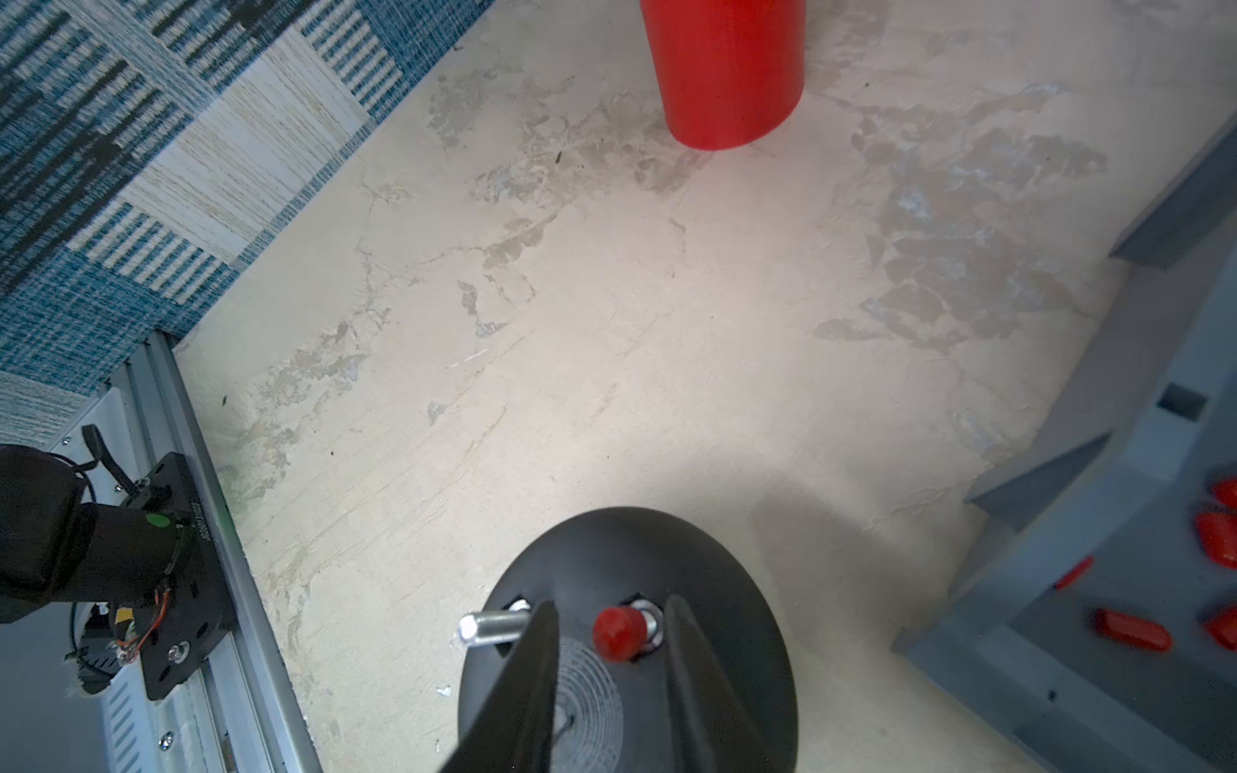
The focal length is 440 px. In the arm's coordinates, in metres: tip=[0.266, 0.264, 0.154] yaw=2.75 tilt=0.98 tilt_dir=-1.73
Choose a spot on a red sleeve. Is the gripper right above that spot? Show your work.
Red sleeve: at (620, 631)
Spot straight below the gripper: (636, 630)
Offset right in the image ~ -0.004 m
Offset up in the image ~ -0.001 m
Image right, in the arm's axes = (cos(yaw), sin(yaw)) = (cos(2.75), sin(2.75)) = (-0.924, 0.382)
Image up, in the arm's axes = (-sin(yaw), cos(yaw)) = (-0.382, -0.924)
Move = offset right * image right + offset up * image up = -0.004 * (-0.924, 0.382) + (-0.001) * (-0.382, -0.924) = (0.004, -0.001) m
Goal = tip + move = (0.266, 0.264) + (0.004, -0.001) = (0.270, 0.263) m
Distance to move = sqrt(0.004**2 + (-0.001)**2) = 0.004 m
Lined up (within 0.02 m)? 0.004 < 0.02, so yes
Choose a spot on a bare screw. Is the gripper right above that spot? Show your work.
Bare screw: at (485, 629)
Spot straight below the gripper: (636, 630)
Offset right in the image ~ -0.041 m
Offset up in the image ~ -0.001 m
Image right, in the arm's axes = (cos(yaw), sin(yaw)) = (cos(2.75), sin(2.75)) = (-0.924, 0.382)
Image up, in the arm's axes = (-sin(yaw), cos(yaw)) = (-0.382, -0.924)
Move = offset right * image right + offset up * image up = -0.041 * (-0.924, 0.382) + (-0.001) * (-0.382, -0.924) = (0.038, -0.015) m
Goal = tip + move = (0.266, 0.264) + (0.038, -0.015) = (0.304, 0.249) m
Distance to move = sqrt(0.038**2 + (-0.015)**2) = 0.041 m
Lined up (within 0.02 m)? 0.041 >= 0.02, so no
